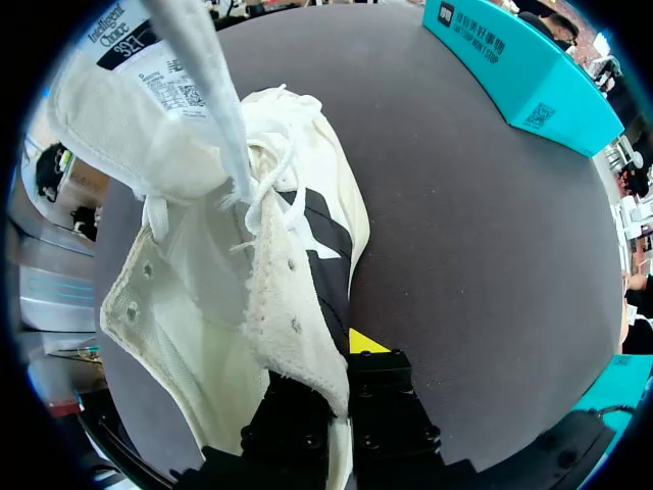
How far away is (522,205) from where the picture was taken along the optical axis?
6.13 inches

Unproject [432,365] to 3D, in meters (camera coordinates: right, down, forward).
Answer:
(0.069, 0.087, 0.135)

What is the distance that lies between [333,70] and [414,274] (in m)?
0.256

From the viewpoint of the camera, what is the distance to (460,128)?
175 mm

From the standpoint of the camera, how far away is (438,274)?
0.487 feet

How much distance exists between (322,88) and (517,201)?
241 mm

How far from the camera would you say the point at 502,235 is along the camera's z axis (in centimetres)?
15.1

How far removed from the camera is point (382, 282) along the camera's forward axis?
0.150 meters

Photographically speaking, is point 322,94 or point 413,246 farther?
point 322,94

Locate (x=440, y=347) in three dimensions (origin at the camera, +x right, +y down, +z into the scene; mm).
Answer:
(75, 73, 138)

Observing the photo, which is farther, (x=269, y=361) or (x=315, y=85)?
(x=315, y=85)

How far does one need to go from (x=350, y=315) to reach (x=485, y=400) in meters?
0.152

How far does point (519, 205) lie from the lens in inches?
6.13

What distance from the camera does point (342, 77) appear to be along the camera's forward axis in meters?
0.196

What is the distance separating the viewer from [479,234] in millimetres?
153

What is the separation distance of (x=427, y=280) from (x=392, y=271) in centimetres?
2.7

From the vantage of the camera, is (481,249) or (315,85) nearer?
(481,249)
